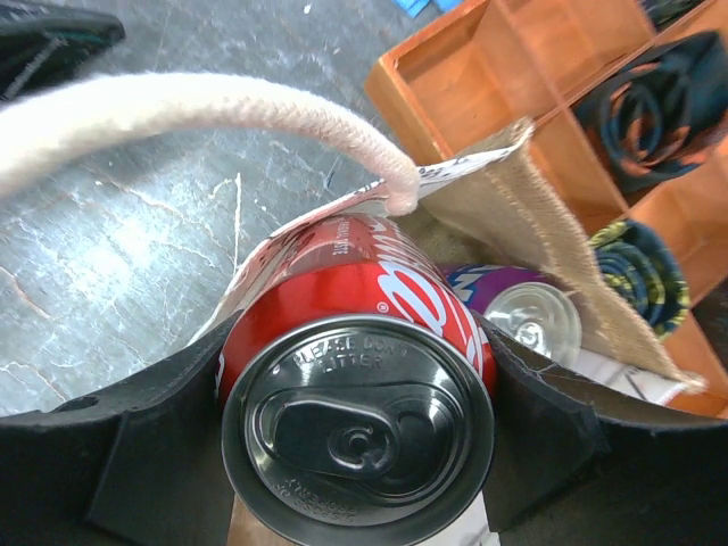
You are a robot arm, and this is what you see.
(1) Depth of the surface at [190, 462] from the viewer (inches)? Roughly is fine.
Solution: Close to 3 in.
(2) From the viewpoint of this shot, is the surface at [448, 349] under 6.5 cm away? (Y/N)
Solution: N.
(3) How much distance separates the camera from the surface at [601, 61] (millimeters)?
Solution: Approximately 333 mm.
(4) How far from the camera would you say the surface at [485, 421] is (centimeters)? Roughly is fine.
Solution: It's 9 cm away.
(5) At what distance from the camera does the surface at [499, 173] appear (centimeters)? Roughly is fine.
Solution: The surface at [499, 173] sits about 18 cm away.
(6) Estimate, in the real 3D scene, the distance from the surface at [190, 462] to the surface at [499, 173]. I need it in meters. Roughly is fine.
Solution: approx 0.15 m
